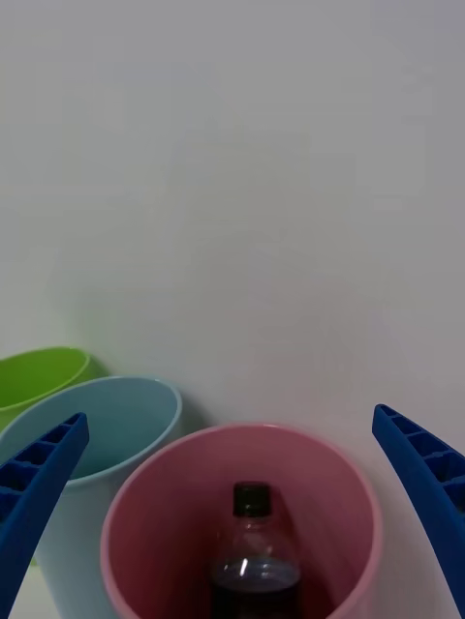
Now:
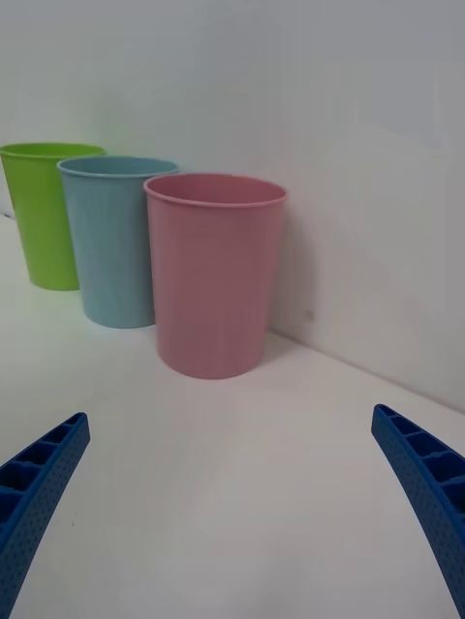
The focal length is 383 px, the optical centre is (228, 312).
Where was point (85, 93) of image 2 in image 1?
[60, 289]
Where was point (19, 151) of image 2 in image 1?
out of view
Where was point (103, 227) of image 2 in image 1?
[66, 543]
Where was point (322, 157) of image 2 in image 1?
[414, 401]
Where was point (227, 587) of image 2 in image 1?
out of view
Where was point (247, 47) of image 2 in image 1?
[251, 238]
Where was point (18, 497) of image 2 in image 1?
on the gripper
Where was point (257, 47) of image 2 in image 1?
[267, 237]
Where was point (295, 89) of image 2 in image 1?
[344, 296]
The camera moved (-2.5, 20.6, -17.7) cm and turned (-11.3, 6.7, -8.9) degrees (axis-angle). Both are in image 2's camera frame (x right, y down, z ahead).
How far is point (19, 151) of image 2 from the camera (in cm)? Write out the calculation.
In image 1: out of view, so can't triangulate
Depth by eye ≈ 62.5 cm
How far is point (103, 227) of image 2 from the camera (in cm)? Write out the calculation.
In image 1: (66, 543)
Lens distortion: too large to triangulate
Depth by eye ≈ 48.3 cm
